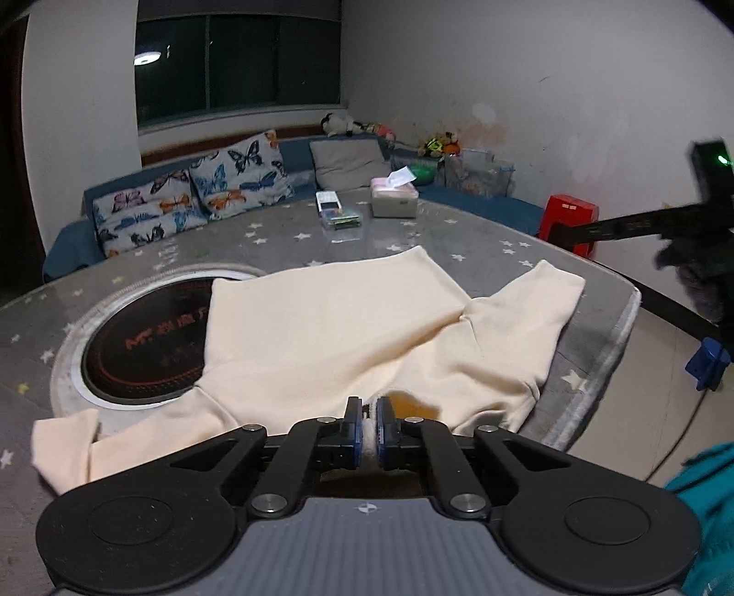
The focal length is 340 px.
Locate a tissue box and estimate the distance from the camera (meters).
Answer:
(394, 202), 0.533 meters

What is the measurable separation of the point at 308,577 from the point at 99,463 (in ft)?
0.62

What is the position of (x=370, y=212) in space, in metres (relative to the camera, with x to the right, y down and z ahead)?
(0.002, -0.183, 0.551)

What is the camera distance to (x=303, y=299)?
30.3 centimetres

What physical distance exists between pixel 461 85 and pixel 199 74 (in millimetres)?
2106

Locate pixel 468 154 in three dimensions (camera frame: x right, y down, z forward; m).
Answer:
(0.657, -1.107, 1.994)

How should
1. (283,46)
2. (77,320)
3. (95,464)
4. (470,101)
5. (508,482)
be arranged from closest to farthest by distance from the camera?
(508,482)
(95,464)
(77,320)
(470,101)
(283,46)

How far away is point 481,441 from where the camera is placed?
0.287 ft

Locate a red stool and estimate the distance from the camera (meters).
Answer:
(570, 211), 1.576 meters

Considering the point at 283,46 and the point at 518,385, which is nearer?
the point at 518,385

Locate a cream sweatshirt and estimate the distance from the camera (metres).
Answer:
[344,322], 0.280 metres

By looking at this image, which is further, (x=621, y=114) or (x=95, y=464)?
(x=621, y=114)

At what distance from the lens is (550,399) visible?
0.22 metres

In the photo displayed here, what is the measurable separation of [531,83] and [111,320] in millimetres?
2445

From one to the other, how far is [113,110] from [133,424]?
2171 mm

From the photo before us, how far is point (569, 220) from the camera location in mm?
1600

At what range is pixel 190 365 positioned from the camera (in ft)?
0.84

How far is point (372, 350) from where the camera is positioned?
0.23m

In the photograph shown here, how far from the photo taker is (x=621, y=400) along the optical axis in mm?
1113

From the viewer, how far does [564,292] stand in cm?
31.0

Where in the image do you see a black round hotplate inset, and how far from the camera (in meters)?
[147, 339], 0.284 meters

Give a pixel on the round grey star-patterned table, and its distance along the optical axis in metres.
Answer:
(285, 238), 0.459 metres
